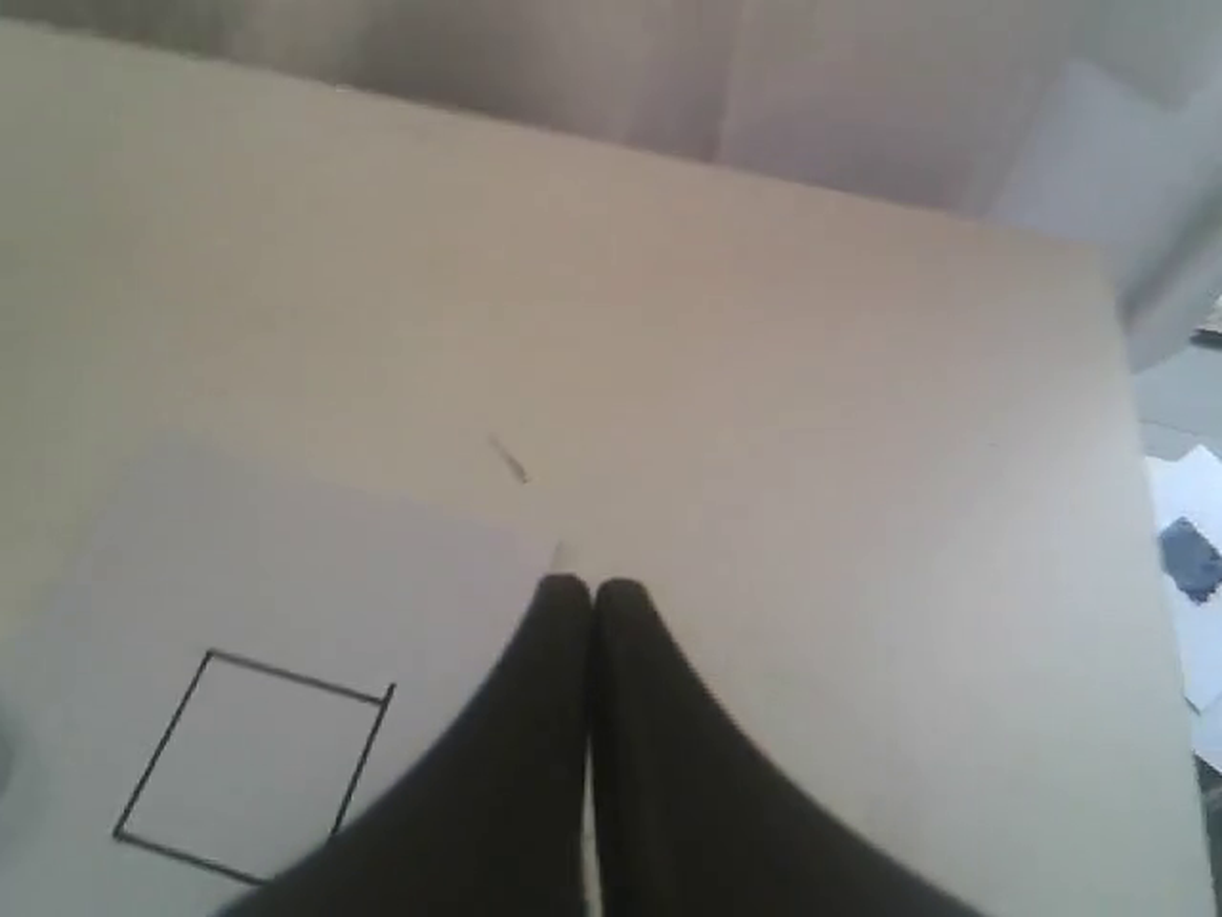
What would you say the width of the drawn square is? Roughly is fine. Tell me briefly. About 9 centimeters.
